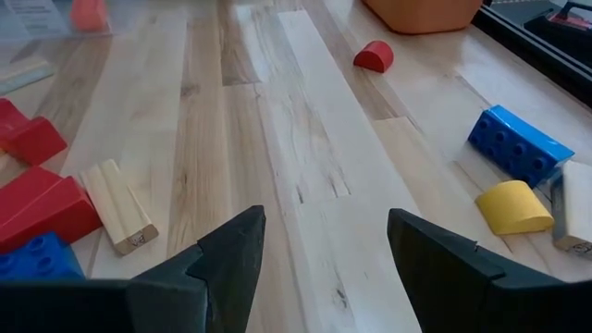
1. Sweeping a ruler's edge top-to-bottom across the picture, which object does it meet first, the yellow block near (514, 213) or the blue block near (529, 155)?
the blue block
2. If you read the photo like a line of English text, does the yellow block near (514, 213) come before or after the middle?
after
